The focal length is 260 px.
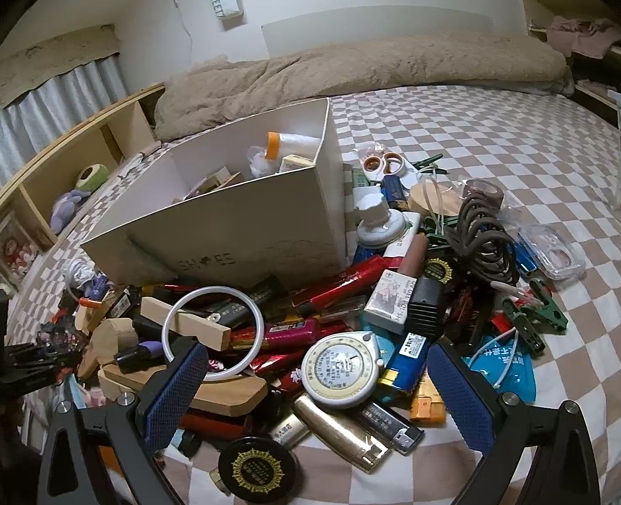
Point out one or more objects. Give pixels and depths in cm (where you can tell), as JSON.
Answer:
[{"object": "coiled cable", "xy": [484, 240]}, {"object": "white cardboard box", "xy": [241, 231], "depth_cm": 19.9}, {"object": "round tape measure", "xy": [341, 370], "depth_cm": 15.3}]

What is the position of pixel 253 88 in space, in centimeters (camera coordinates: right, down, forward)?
(-23.7, -67.6, 89.6)

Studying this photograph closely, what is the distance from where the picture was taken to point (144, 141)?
0.99 meters

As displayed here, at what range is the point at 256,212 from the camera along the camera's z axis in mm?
185

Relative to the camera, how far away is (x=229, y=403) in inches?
4.88

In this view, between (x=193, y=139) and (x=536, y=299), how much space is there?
0.51 m

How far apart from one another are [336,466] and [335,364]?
71 millimetres

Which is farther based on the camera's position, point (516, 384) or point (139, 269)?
point (139, 269)

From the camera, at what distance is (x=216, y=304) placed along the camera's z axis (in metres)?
0.24

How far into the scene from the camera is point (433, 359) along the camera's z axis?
3.74 inches

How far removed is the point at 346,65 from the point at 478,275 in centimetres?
96.1

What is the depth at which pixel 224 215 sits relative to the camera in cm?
18.9

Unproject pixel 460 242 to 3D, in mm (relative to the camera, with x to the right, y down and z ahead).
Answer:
(120, -10, 182)

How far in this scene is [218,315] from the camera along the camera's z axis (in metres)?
0.20

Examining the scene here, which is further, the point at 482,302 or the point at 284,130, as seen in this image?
the point at 284,130

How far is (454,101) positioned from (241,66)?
3.005 feet

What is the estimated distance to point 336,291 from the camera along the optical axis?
200 millimetres
